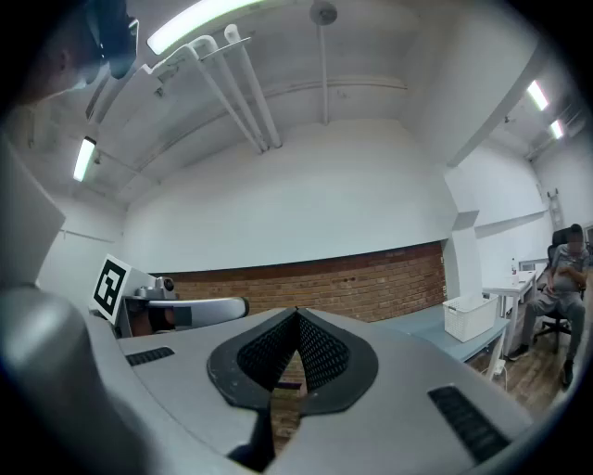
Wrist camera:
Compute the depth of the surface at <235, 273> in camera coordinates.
I'd estimate 1.5 m.
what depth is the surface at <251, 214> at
Roughly 1.4 m.
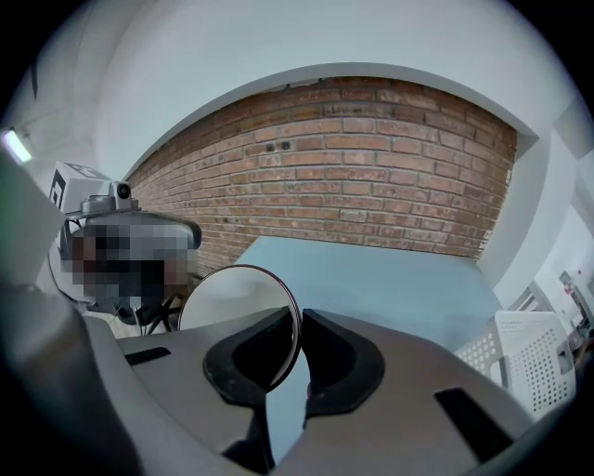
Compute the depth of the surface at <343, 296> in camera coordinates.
I'd estimate 0.4 m.
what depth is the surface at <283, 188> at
Roughly 0.6 m.
